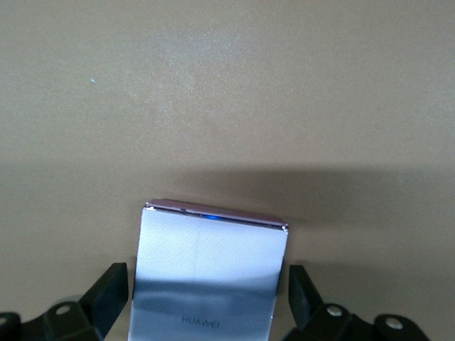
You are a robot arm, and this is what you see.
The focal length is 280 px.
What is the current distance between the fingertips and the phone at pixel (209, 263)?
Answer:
2.7 centimeters
